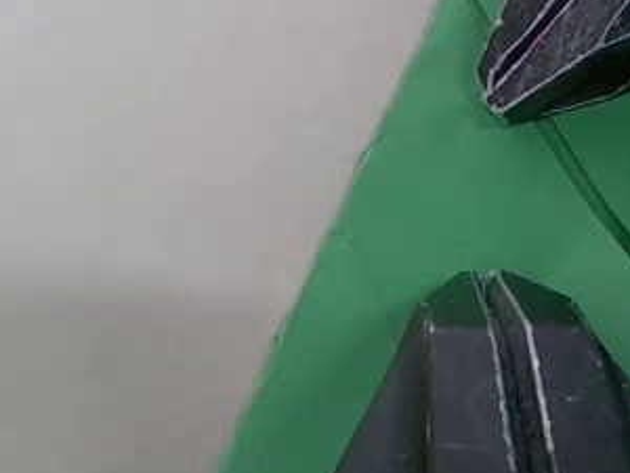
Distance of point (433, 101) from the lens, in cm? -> 11.6 centimeters
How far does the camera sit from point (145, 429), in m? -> 0.098 meters
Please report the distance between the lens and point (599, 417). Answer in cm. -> 6.3 centimeters
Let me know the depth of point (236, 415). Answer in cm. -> 9.6 centimeters
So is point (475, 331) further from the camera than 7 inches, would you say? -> nope
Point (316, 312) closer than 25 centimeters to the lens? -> yep
